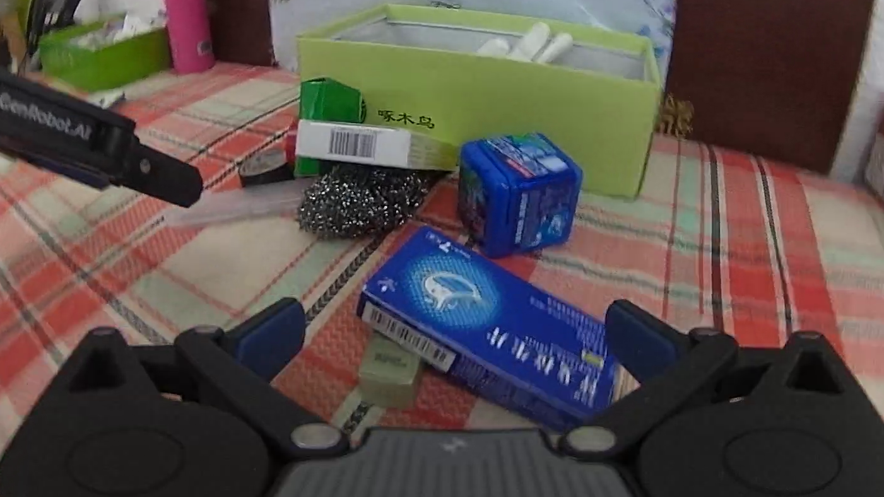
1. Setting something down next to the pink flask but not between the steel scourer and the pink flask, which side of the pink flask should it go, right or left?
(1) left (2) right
(1)
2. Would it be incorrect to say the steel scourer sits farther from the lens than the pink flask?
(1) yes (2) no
(1)
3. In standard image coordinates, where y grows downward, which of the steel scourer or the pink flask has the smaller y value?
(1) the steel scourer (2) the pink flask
(2)
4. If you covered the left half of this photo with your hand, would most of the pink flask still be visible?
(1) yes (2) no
(2)
